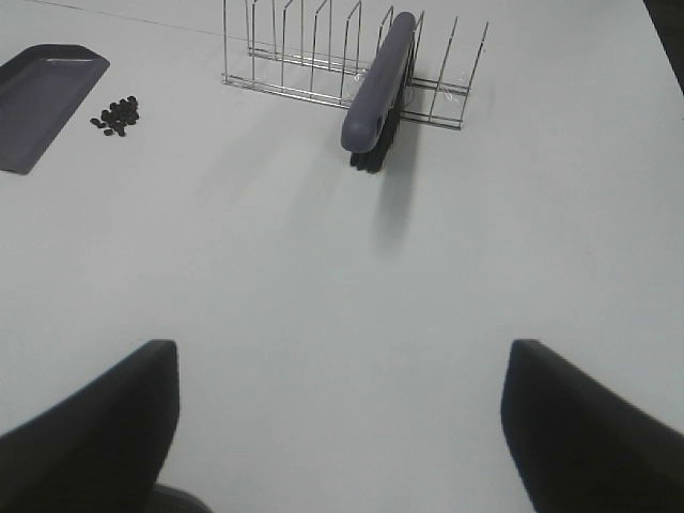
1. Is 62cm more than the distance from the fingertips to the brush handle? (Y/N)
Y
